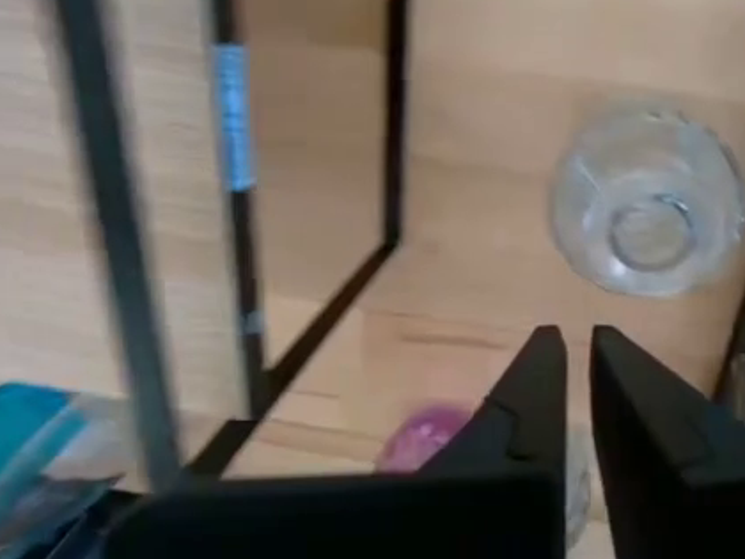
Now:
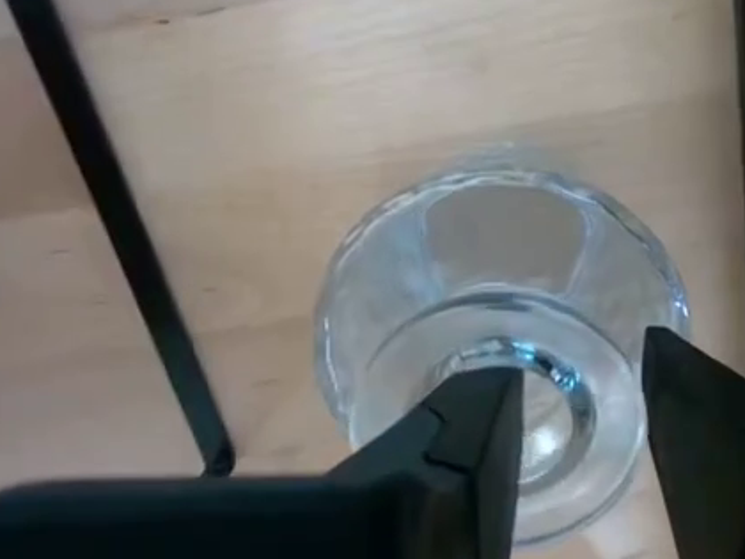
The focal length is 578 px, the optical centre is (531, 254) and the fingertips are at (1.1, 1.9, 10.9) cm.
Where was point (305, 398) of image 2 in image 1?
[458, 214]
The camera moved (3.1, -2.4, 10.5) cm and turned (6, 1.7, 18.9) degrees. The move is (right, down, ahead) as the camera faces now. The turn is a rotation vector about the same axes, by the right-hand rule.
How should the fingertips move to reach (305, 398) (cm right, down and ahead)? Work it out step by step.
In image 1: (458, 214)
Lens distortion: small
Without the rotation = (458, 214) rotated by (-6, -1.7, -18.9) degrees = (442, 302)
Disparity in x = 442 - 305 = 137 px
Pixels from centre = 442 - 531 = -89 px
Depth = (focal length × move right - pixels from centre × move ahead) / disparity = (578 × 3.1 - (-89) × 10.5) / 137 = (1791.8 - (-934.5)) / 137 = 2726.3 / 137 = 19.9 cm
Right of the camera = (x - centre x) × depth / focal length = (305 - 531) × 19.9 / 578 = -7.8 cm
Down from the camera = (y - centre y) × depth / focal length = (398 - 254) × 19.9 / 578 = 5.0 cm
Offset = (right, down, depth) - fingertips = (-7.8, 5.0, 19.9) - (1.1, 1.9, 10.9) = (-8.9, 3.1, 9.0) cm
Would the fingertips close on that exact spot? no
